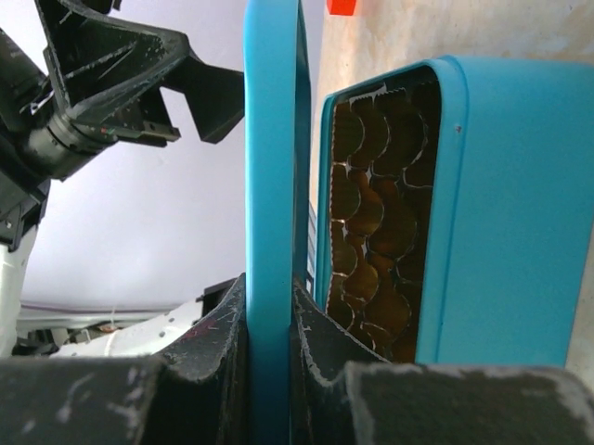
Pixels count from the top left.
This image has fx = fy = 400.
Q: distance between the spot at (542, 303) and the spot at (135, 220)?
(1) 66.8 cm
(2) 99.6 cm
(3) 148.6 cm
Answer: (1) 66.8 cm
Q: distance between the spot at (67, 274) and the spot at (590, 324)?
(1) 147.4 cm
(2) 79.9 cm
(3) 272.2 cm
(4) 502.5 cm
Answer: (2) 79.9 cm
Q: distance between the spot at (184, 124) and the spot at (377, 263)?
(1) 113.2 cm
(2) 48.0 cm
(3) 73.7 cm
(4) 173.9 cm
Answer: (2) 48.0 cm
